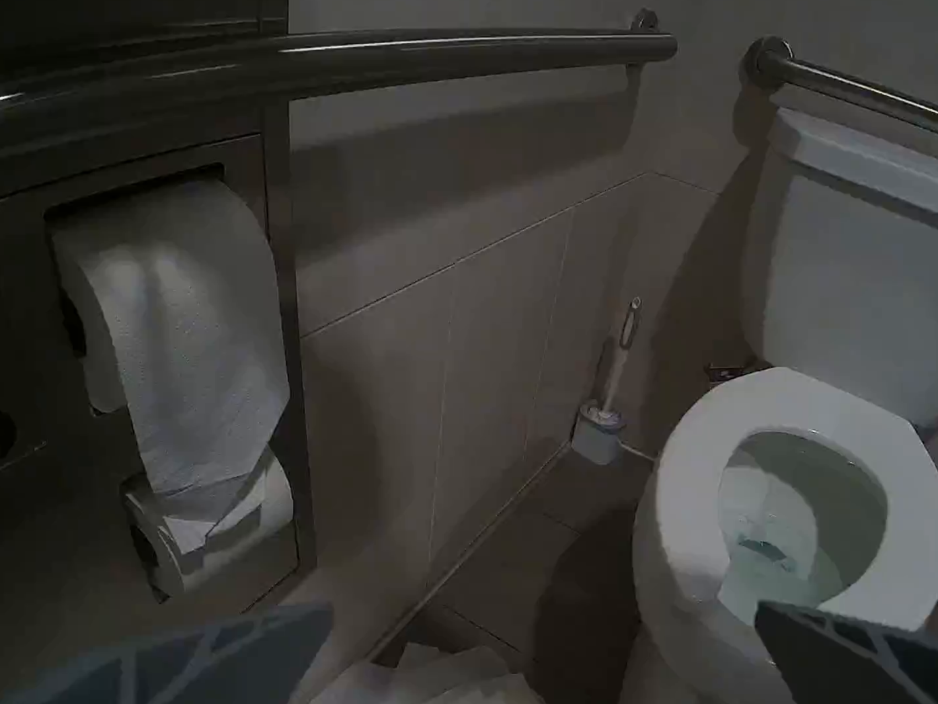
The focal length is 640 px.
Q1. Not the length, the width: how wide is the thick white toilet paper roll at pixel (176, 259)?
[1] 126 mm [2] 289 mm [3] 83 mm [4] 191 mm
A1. 1

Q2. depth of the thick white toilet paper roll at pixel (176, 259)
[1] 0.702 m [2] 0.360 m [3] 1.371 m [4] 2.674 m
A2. 2

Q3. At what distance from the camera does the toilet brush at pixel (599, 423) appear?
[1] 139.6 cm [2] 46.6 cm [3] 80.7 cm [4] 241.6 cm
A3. 1

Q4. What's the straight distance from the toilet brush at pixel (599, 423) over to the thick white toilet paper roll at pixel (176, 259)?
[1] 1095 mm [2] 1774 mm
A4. 1

